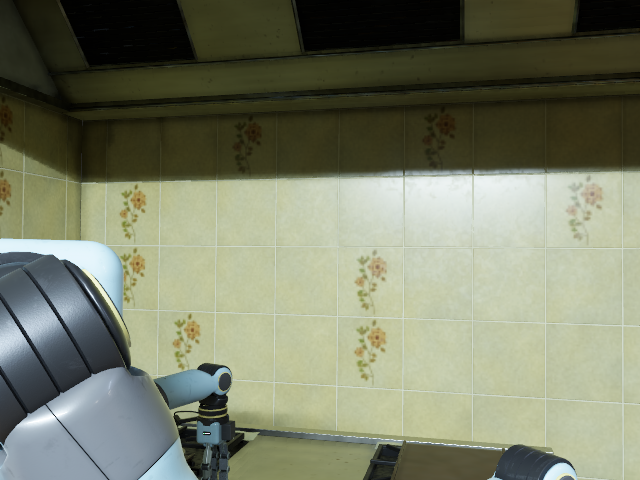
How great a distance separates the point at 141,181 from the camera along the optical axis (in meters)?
2.162

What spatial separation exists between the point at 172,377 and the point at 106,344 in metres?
0.908

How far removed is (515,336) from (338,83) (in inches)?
37.00

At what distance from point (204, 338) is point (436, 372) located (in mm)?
786

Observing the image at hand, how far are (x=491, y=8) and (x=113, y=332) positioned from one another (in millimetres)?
1529

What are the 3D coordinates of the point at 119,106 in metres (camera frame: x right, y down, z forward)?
(-0.670, -0.446, 2.036)

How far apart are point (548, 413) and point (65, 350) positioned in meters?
1.748

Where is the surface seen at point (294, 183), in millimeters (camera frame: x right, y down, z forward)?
(-85, -188, 2029)

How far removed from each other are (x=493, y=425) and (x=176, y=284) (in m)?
1.138

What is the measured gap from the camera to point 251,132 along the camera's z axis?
2.069 meters

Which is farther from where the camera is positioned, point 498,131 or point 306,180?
point 306,180

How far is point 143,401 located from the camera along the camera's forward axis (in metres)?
0.394

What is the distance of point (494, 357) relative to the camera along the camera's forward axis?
186.7cm

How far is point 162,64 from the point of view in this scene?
1.917 meters

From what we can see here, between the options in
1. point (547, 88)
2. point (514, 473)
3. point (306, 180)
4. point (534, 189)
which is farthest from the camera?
point (306, 180)

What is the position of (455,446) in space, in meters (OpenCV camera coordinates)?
(0.388, 0.592, 1.747)

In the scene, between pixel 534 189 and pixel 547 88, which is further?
pixel 534 189

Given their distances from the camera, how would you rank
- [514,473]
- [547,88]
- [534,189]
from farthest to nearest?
[534,189]
[547,88]
[514,473]

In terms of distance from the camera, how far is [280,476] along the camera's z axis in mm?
1538

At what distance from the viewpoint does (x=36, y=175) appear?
198.8 cm

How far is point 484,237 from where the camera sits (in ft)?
6.178

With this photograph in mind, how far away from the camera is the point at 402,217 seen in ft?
6.376
